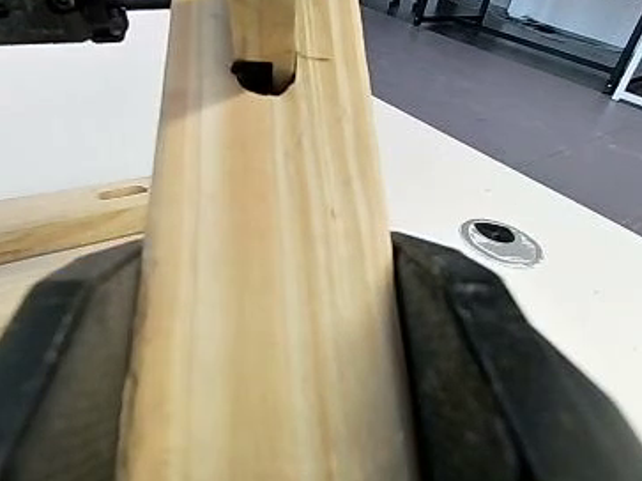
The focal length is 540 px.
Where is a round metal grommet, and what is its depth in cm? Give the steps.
Location: (499, 243)
Edge pixels: (460, 229), (542, 256)
Apparent size = √((542 − 460)² + (256 − 229)²) = 86 px
Real size ≈ 6.0 cm
Depth = focal length × real size / apparent size = 540 × 6.0 / 86 = 37.7 cm
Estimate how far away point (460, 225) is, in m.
0.406
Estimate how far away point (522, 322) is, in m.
0.068
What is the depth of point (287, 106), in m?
0.098
